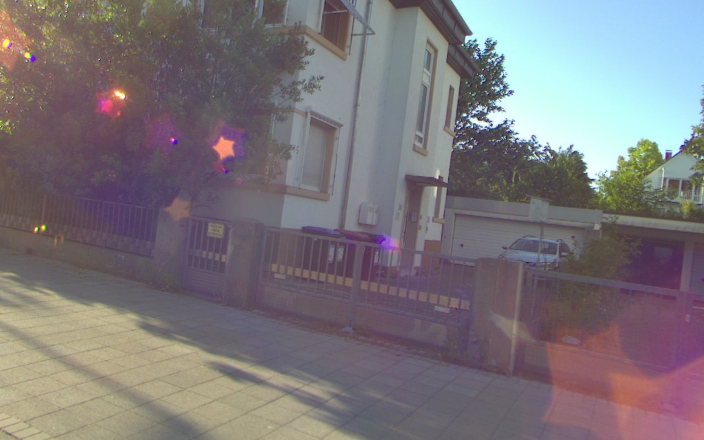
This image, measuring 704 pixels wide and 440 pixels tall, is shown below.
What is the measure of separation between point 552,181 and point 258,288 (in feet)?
91.6

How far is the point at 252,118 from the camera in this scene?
10.6 m

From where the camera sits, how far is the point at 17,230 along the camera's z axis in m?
11.6

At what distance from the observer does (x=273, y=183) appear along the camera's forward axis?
1114 cm

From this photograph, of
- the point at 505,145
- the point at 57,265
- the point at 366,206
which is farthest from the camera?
the point at 505,145

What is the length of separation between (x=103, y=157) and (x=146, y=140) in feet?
6.43

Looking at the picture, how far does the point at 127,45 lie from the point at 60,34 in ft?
4.46

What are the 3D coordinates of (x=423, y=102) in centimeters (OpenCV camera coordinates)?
(197, -318, 1660)

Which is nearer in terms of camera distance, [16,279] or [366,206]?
[16,279]

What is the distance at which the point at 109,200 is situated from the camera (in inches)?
414

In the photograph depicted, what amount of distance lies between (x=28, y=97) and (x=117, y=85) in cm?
267

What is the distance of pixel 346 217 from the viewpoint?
44.3ft

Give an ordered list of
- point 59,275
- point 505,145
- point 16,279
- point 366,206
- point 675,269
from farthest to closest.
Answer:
point 505,145
point 675,269
point 366,206
point 59,275
point 16,279

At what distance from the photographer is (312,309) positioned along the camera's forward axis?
756cm

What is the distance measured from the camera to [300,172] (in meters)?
11.5

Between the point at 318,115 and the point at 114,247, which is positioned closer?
the point at 114,247

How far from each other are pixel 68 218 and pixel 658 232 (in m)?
21.8

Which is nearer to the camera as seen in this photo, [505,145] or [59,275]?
[59,275]

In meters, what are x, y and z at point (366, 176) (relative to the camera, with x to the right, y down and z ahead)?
(0.32, -1.04, 14.49)

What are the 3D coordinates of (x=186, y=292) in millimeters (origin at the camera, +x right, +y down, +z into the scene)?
(-2433, 1036, 8268)

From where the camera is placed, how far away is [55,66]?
8.21 m

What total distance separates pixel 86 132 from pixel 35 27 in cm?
183

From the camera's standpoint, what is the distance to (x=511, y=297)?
6419 millimetres
